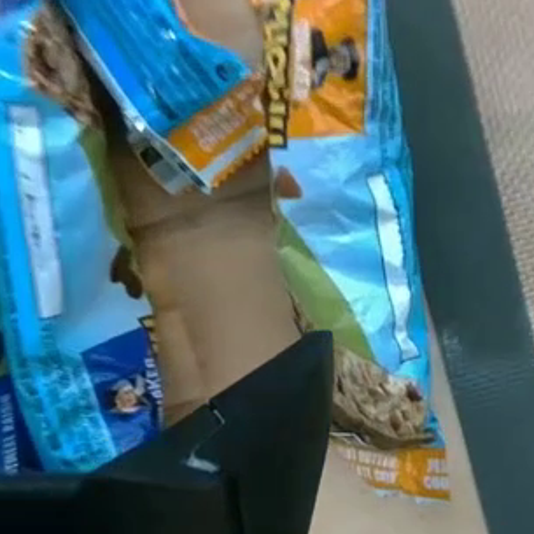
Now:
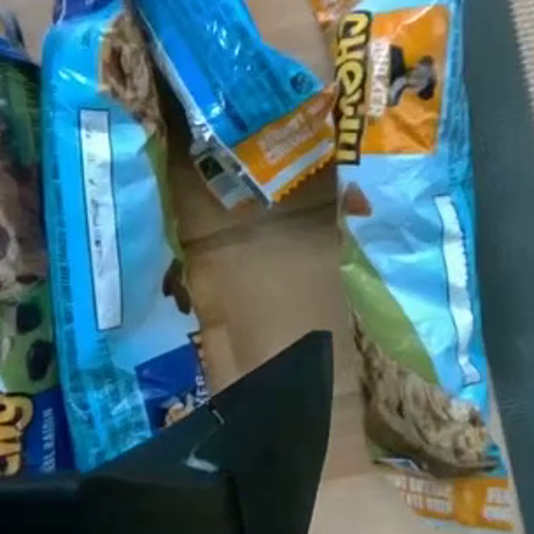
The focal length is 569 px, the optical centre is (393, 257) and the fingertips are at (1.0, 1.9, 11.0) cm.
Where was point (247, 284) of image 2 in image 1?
[195, 268]
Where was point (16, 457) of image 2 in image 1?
out of view
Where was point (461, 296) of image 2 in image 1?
[397, 274]
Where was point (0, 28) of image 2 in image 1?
out of view
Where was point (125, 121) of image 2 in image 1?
[56, 115]
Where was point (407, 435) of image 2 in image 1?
[348, 410]
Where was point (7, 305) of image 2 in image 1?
out of view
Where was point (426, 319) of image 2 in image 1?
[362, 298]
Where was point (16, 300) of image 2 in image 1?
out of view
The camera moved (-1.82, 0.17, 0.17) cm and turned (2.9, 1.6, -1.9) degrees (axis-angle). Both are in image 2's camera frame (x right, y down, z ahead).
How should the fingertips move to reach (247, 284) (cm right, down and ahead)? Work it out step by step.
In image 1: (195, 268)
Lens distortion: small
Corrected for the turn = (195, 268) rotated by (-2.9, -1.6, 1.9) degrees = (176, 290)
Parallax in x = 176 - 247 = -71 px
Pixels from centre = 176 - 393 = -217 px
Depth = (focal length × move right - pixels from centre × move ahead) / parallax = (569 × (-1.82) - (-217) × 0.17) / (-71) = (-1035.58 - (-36.89)) / (-71) = -998.69 / (-71) = 14.1 cm
Right of the camera = (x - centre x) × depth / focal length = (247 - 393) × 14.1 / 569 = -3.6 cm
Down from the camera = (y - centre y) × depth / focal length = (284 - 257) × 14.1 / 569 = 0.7 cm
Offset = (right, down, depth) - fingertips = (-3.6, 0.7, 14.1) - (1.0, 1.9, 11.0) = (-4.6, -1.2, 3.1) cm
Would the fingertips close on that exact spot? no
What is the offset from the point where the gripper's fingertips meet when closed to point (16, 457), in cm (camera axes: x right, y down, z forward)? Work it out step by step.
In image 1: out of view, so can't triangulate
Depth by eye ≈ 11.9 cm
Right of the camera ≈ -8.0 cm
Down from the camera ≈ 4.3 cm
Offset = (right, down, depth) - fingertips = (-8.0, 4.3, 11.9) - (1.0, 1.9, 11.0) = (-9.0, 2.4, 0.9) cm
Would the fingertips close on that exact spot? no
